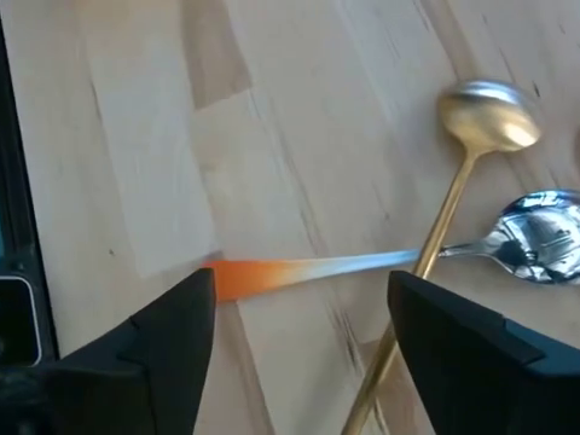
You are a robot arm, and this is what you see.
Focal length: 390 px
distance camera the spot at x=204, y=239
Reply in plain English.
Somewhere near 18.0 centimetres.

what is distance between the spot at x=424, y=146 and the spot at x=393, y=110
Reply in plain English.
Close to 2.1 centimetres.

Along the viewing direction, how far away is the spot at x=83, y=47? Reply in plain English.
Its depth is about 21.6 centimetres.

